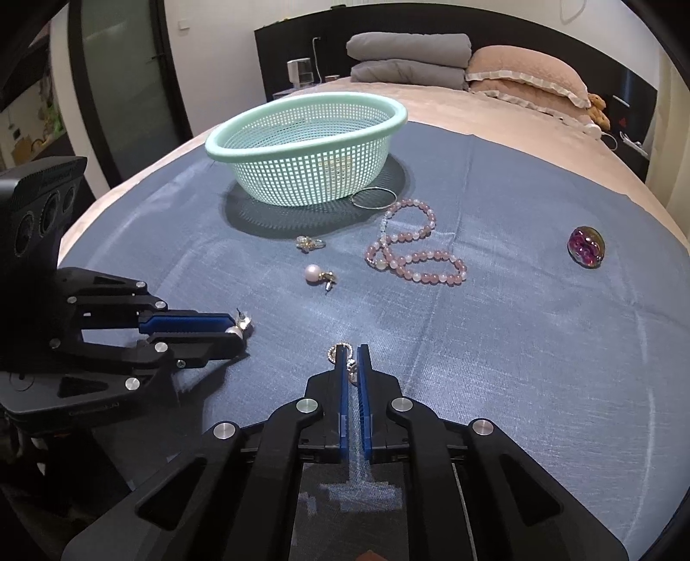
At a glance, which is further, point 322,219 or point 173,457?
point 322,219

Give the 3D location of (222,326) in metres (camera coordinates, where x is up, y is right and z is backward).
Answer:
(-0.024, -0.073, -0.146)

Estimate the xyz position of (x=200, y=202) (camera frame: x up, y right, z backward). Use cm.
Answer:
(10.4, -17.8, -28.2)

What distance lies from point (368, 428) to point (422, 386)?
0.065 metres

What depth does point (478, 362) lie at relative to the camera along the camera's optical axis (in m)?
0.132

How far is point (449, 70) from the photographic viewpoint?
2.846 feet

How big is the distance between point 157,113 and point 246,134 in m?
1.594

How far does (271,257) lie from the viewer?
0.201 metres

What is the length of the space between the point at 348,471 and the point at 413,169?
0.294m

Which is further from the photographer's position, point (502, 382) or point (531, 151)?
point (531, 151)

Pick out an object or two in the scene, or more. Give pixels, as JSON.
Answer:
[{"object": "small pendant", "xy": [351, 365]}]

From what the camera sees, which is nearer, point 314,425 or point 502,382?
point 314,425

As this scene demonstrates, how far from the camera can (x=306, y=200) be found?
228 millimetres

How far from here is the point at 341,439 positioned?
0.219ft

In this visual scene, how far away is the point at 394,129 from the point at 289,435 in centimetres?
21.6

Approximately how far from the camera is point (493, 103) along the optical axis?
70.6cm

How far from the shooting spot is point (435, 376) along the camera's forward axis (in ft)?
0.425

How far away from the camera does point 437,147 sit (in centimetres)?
32.0
